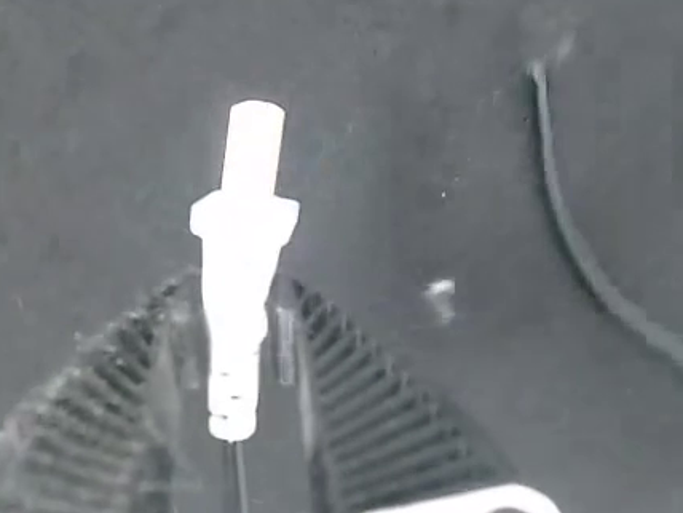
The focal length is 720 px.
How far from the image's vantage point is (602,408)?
222mm

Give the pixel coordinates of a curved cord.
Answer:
[576, 258]

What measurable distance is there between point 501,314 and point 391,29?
84 millimetres

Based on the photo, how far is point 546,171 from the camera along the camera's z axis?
19.9cm

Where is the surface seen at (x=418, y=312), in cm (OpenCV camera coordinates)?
(2.1, 1.5, 20.1)

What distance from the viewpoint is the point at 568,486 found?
227 mm

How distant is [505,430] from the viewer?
21.7 centimetres

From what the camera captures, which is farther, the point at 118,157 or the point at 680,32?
the point at 680,32

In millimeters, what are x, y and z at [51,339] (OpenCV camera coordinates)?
(-73, 21, 179)

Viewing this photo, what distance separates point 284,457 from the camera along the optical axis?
0.202 meters

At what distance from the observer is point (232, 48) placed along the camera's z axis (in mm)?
171

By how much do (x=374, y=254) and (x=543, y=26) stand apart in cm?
7.3

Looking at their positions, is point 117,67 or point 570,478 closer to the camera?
point 117,67

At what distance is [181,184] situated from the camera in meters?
0.177

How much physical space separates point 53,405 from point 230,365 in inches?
1.37

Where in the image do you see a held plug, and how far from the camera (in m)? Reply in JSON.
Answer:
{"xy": [238, 224], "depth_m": 0.114}

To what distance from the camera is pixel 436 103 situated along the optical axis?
0.612 ft

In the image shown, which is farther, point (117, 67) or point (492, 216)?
point (492, 216)
